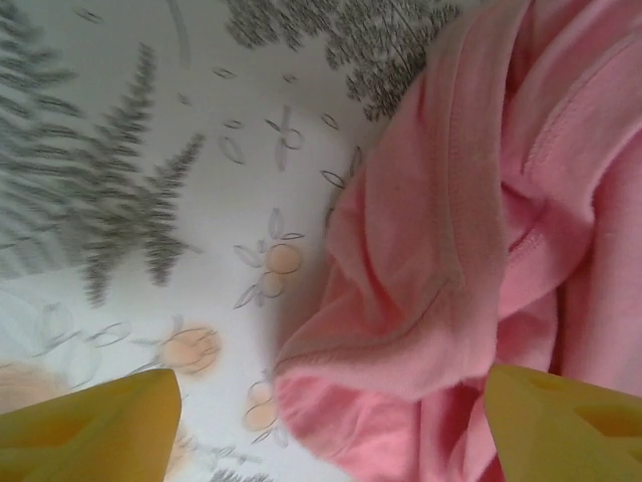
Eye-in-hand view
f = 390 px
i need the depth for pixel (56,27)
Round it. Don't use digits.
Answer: Ten centimetres.
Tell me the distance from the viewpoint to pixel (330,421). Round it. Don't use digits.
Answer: Fourteen centimetres.
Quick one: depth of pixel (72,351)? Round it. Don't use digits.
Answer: Twelve centimetres.
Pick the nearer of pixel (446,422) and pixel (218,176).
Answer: Pixel (218,176).
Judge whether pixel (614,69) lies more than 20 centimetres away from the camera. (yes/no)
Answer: No.
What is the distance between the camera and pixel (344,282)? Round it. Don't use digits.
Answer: Thirteen centimetres.
